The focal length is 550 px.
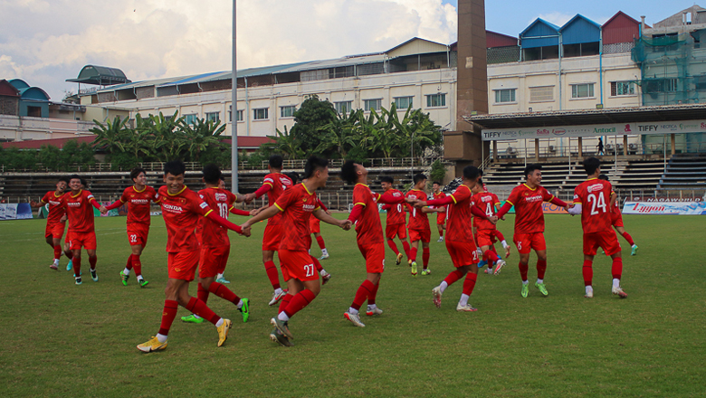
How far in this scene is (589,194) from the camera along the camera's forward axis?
855 centimetres

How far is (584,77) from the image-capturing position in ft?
163

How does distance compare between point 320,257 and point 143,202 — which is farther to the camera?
point 320,257

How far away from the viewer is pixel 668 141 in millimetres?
44312

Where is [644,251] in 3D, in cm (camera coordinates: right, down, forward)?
(761, 138, 1438)

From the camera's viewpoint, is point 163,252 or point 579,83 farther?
point 579,83

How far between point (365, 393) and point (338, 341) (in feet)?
5.62

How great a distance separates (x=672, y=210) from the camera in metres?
30.8

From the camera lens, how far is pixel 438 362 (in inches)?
214

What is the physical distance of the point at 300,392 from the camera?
4707 mm

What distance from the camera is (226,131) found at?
2511 inches

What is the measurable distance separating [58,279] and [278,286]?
5.60 metres

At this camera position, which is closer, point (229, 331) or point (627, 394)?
point (627, 394)

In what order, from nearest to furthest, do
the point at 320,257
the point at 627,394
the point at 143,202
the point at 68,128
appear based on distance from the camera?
the point at 627,394 < the point at 143,202 < the point at 320,257 < the point at 68,128

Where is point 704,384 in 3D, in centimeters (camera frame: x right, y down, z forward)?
(298, 158, 468)

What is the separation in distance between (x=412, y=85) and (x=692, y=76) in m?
24.6

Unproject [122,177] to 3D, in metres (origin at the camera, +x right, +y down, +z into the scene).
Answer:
(-22.69, -2.10, 54.34)

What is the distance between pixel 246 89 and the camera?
64312 mm

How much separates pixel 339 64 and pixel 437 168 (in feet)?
67.3

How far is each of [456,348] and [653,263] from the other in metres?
8.29

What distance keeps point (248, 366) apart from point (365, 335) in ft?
5.44

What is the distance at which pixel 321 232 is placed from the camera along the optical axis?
79.6 ft

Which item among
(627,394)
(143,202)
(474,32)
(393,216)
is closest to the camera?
(627,394)
